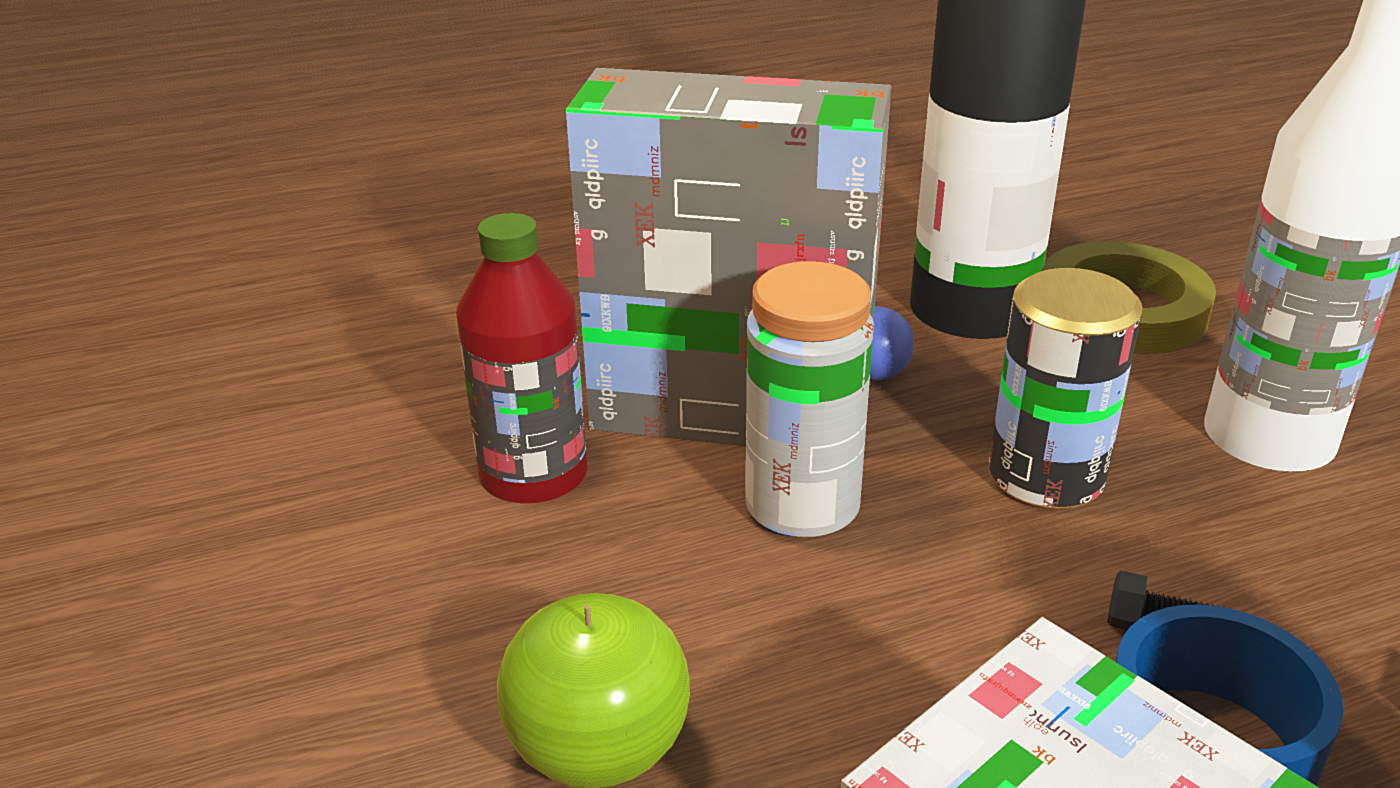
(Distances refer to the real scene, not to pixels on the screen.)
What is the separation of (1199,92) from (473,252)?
0.725m

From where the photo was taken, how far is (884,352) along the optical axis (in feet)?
2.621

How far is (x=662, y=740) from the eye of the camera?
53.9 centimetres

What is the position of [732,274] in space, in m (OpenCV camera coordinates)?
(0.018, -0.066, 0.707)

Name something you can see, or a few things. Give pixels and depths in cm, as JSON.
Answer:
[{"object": "jar", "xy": [807, 397], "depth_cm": 64.2}, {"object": "bottle", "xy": [521, 368], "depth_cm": 67.8}]

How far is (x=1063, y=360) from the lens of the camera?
66.2 centimetres

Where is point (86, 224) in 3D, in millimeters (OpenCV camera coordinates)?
(-492, -136, 1028)

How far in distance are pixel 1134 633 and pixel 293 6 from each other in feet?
4.137

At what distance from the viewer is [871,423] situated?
790 mm

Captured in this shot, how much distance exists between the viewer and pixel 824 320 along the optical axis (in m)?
0.620

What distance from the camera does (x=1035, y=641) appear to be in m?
0.500

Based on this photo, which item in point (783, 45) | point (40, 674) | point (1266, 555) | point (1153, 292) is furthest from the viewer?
point (783, 45)

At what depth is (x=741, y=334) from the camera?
0.728 metres

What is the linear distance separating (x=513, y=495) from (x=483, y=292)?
0.410 ft

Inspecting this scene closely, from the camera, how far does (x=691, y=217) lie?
0.692 metres

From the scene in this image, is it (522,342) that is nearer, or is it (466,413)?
(522,342)

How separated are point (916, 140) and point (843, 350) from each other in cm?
56.9

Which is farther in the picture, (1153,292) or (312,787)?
(1153,292)
